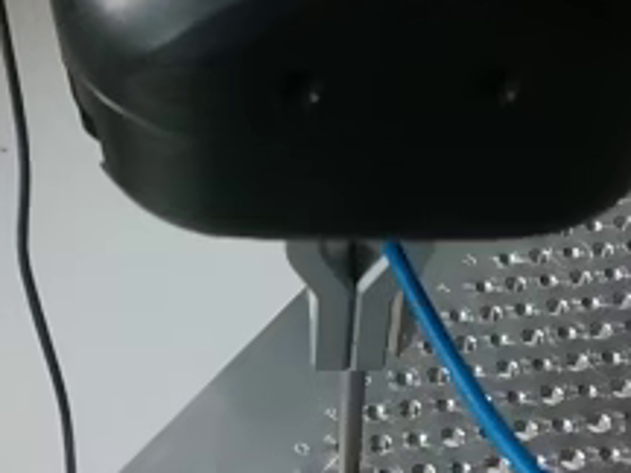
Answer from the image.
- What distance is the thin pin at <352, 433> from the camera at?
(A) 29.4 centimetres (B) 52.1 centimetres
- (A) 29.4 centimetres
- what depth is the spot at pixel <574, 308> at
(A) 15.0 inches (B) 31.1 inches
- (A) 15.0 inches
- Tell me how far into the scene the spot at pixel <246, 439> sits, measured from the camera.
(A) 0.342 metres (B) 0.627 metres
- (A) 0.342 metres
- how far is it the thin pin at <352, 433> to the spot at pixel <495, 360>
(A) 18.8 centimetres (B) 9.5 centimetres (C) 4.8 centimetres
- (B) 9.5 centimetres
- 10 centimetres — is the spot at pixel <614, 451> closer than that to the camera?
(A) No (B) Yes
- (A) No
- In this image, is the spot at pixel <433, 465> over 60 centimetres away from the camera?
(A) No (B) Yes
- (A) No
